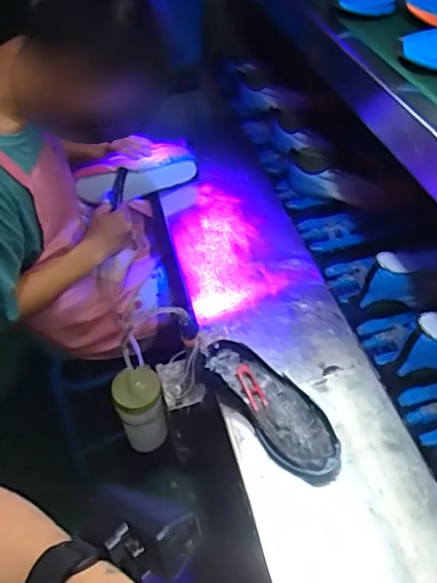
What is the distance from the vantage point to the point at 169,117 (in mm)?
1513

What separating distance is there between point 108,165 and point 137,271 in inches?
9.32

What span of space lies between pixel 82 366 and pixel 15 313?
15.63 inches

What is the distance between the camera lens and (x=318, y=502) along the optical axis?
731mm

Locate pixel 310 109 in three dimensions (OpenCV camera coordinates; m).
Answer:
(0.256, -0.506, 1.434)

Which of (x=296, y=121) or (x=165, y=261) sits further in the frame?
(x=296, y=121)

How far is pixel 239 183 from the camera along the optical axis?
1175 millimetres

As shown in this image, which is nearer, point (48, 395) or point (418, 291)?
point (418, 291)

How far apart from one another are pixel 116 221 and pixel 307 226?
399 mm

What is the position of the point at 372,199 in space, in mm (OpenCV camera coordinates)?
(329, -196, 1115)

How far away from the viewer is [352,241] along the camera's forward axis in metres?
1.108

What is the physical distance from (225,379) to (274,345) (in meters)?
0.117

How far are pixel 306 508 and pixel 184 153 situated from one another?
2.437 ft

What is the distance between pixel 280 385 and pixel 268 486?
5.53 inches

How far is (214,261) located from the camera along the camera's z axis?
1.054 m

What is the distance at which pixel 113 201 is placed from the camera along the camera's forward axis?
1.064 m

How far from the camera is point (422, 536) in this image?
0.687 metres

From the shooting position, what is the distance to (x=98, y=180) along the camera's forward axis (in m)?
1.095

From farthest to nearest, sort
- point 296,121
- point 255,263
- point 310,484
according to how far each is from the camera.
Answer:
point 296,121, point 255,263, point 310,484

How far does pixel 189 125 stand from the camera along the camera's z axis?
5.146 ft

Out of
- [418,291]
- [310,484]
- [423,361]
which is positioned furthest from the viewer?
[418,291]

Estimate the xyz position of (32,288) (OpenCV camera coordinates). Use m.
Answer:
(-0.324, -0.009, 0.981)

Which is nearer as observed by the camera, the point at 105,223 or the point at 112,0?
the point at 112,0
